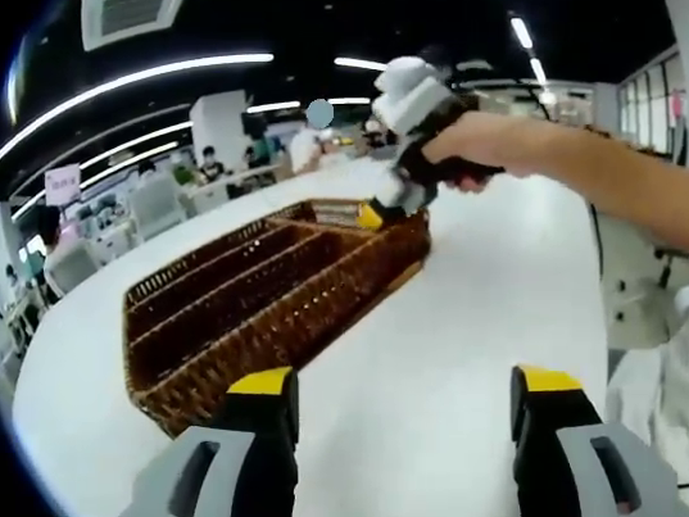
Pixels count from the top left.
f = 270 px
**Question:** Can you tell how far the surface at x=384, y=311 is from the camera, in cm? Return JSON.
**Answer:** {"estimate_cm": 23.8}

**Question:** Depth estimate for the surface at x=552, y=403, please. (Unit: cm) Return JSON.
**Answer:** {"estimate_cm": 6.2}

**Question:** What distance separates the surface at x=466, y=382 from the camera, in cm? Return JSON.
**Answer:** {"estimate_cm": 14.9}

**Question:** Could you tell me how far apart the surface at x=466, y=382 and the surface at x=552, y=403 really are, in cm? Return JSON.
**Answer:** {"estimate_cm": 9.3}

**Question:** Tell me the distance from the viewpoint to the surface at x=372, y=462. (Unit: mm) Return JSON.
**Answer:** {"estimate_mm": 117}

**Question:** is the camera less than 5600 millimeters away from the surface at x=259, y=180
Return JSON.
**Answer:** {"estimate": true}

